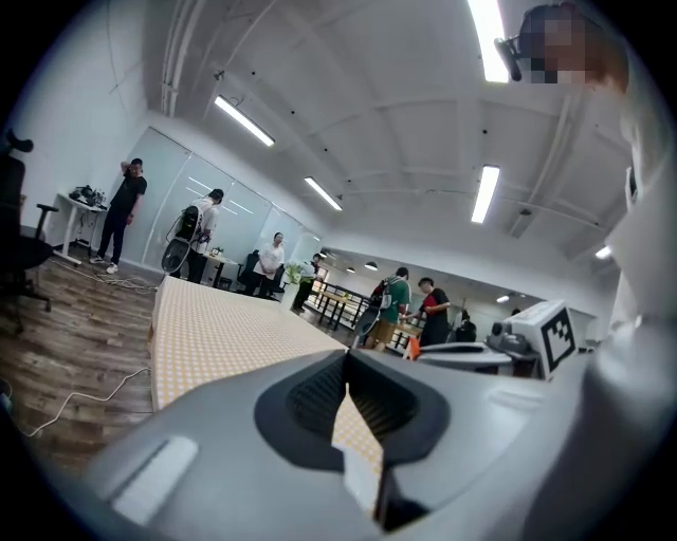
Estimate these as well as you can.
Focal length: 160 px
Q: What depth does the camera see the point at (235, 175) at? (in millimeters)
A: 2780 mm or so.
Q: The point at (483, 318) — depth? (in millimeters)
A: It's 3934 mm away.
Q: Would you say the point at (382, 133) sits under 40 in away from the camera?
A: No
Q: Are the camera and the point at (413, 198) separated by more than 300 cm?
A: Yes
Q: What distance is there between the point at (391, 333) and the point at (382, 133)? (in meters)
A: approx 3.440 m
